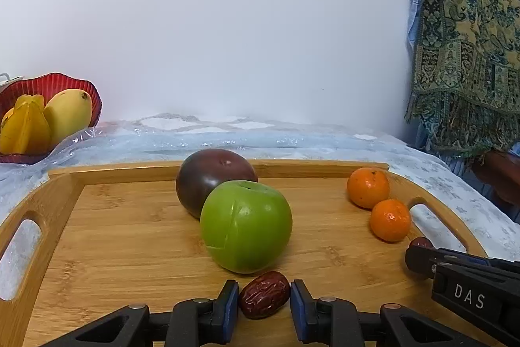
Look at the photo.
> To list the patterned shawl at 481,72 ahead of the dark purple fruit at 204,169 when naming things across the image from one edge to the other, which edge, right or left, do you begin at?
right
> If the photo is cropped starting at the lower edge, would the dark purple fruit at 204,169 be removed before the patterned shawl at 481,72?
yes
